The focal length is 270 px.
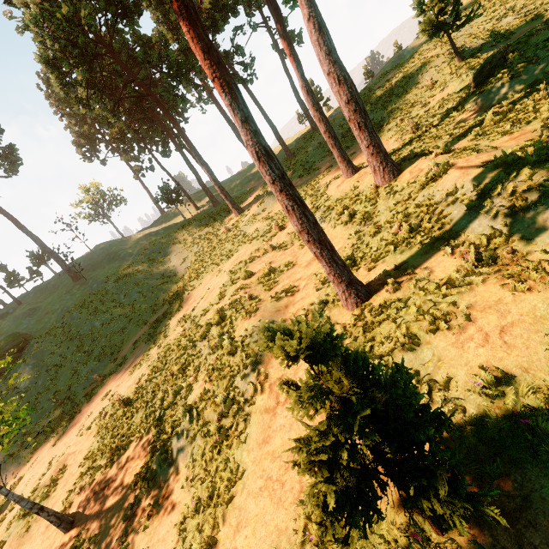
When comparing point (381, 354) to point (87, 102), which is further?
point (87, 102)

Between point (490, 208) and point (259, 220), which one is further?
point (259, 220)

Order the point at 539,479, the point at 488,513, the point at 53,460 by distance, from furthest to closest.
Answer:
1. the point at 53,460
2. the point at 539,479
3. the point at 488,513

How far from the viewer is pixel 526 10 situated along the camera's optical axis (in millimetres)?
17594

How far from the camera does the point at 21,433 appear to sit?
21.5 m

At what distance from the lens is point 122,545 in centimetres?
762

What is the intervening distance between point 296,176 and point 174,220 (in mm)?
29846

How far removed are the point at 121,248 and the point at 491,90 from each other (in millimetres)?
43628

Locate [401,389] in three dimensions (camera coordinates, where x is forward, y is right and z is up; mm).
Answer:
(2654, 1223, -1107)

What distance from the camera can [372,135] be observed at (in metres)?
10.9

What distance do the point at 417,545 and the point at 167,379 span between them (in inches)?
471

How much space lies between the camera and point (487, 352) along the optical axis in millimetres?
4488

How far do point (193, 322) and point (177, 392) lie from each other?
4.78 metres

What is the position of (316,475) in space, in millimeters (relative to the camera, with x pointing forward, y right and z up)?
(2451, 379, -1796)

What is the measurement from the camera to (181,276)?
2838cm

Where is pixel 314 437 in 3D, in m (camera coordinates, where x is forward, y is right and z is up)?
(2.58, 0.37, -1.53)

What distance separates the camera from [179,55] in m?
26.2

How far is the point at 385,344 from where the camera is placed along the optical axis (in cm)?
599

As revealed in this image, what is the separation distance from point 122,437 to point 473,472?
44.8 ft

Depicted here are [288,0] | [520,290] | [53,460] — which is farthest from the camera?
[53,460]

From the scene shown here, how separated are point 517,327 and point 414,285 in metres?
2.42

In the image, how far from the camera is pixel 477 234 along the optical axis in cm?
645

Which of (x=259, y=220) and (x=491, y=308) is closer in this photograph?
(x=491, y=308)
